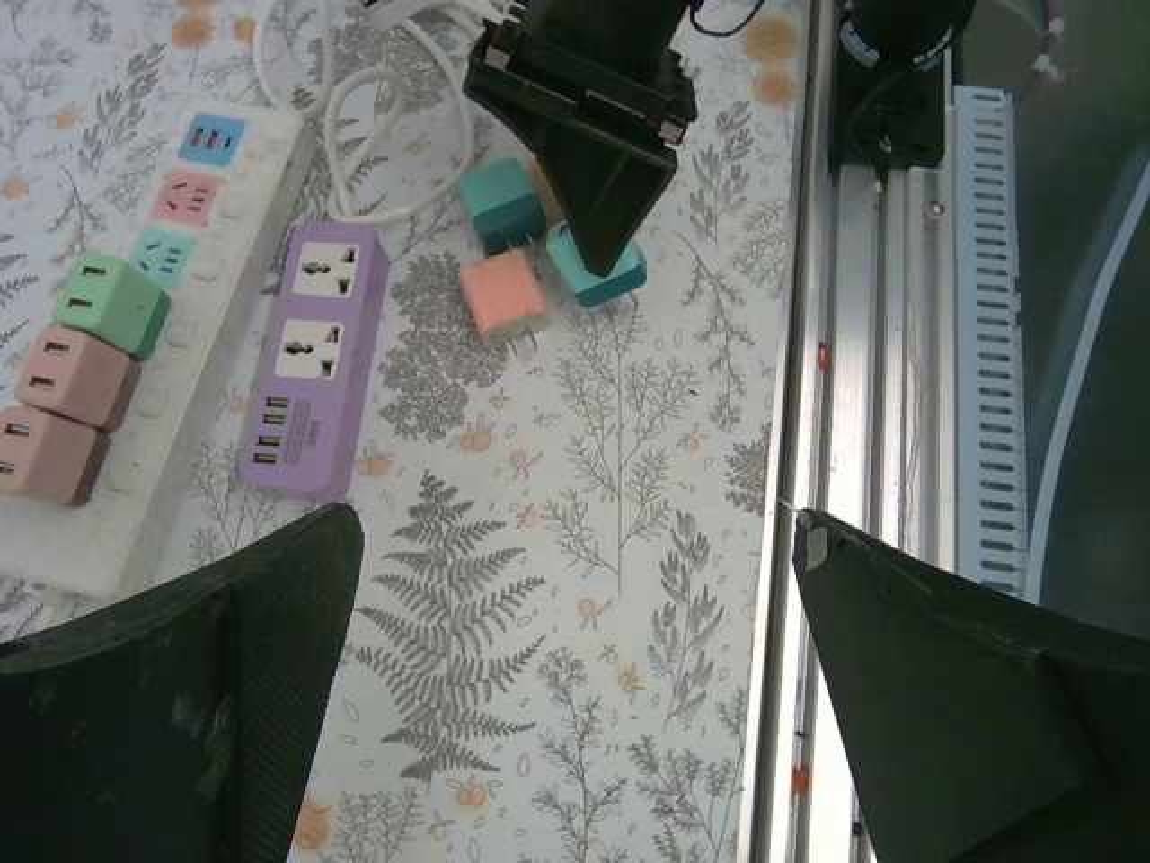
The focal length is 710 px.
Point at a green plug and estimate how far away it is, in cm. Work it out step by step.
Pixel: (108, 302)
Edge pixels: (99, 337), (131, 266)
Size in the image = sqrt((131 - 99)^2 + (337 - 266)^2) = 78 px
Physical size ≈ 4.0 cm
Distance = focal length * physical size / size in the image = 710 * 4.0 / 78 = 36.4 cm
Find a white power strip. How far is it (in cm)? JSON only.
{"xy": [126, 522], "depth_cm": 36.0}
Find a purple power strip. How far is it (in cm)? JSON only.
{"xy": [315, 360], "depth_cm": 38.4}
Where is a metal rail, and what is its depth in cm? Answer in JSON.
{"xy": [863, 450], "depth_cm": 39.5}
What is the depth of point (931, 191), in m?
0.44
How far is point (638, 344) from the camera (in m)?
0.41
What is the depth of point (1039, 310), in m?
0.42
